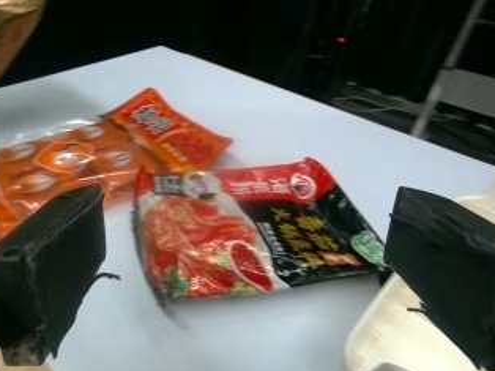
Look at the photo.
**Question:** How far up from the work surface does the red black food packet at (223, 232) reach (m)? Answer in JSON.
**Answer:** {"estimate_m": 0.034}

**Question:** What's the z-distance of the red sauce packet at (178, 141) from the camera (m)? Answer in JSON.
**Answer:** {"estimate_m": 0.418}

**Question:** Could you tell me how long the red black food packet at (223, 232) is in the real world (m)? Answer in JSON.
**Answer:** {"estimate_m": 0.194}

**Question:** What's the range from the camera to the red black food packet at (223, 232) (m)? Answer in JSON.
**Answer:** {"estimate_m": 0.288}

